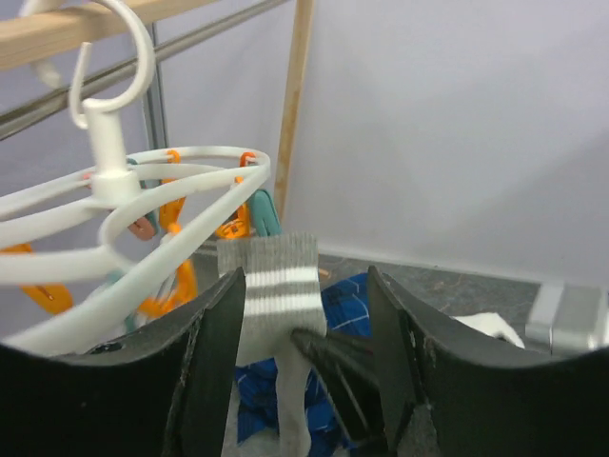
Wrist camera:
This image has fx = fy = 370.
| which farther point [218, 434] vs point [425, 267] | Point [425, 267]. |
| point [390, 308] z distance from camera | 104 mm. |
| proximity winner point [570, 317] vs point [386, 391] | Point [386, 391]. |
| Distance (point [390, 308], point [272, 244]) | 156 mm. |
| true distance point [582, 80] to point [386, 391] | 777 mm. |
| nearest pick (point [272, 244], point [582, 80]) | Point [272, 244]. |
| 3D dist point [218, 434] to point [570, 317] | 133 mm. |
